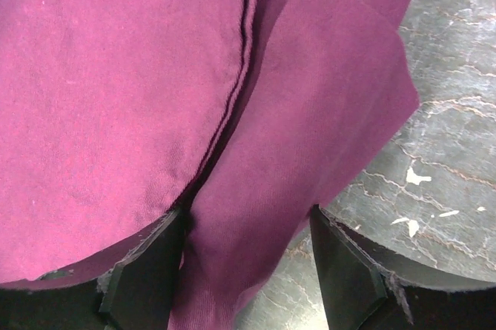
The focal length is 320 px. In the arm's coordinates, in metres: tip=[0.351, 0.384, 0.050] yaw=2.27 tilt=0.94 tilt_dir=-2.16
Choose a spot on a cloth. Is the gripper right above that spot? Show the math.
Cloth: at (96, 92)
Where the gripper would land: (247, 214)
Offset right in the image ≈ -0.081 m
Offset up in the image ≈ 0.063 m
Image right, in the arm's axes = (cos(yaw), sin(yaw)) = (cos(2.27), sin(2.27)) = (-0.644, 0.765)
Image up, in the arm's axes = (-sin(yaw), cos(yaw)) = (-0.765, -0.644)
Move = offset right · image right + offset up · image up = -0.081 · (-0.644, 0.765) + 0.063 · (-0.765, -0.644) = (0.004, -0.103) m
Target = tip + move = (0.351, 0.384) + (0.004, -0.103) = (0.355, 0.281) m
Length of the move = √(0.004² + (-0.103)²) = 0.103 m
Lined up (within 0.02 m)? 0.103 ≥ 0.02, so no
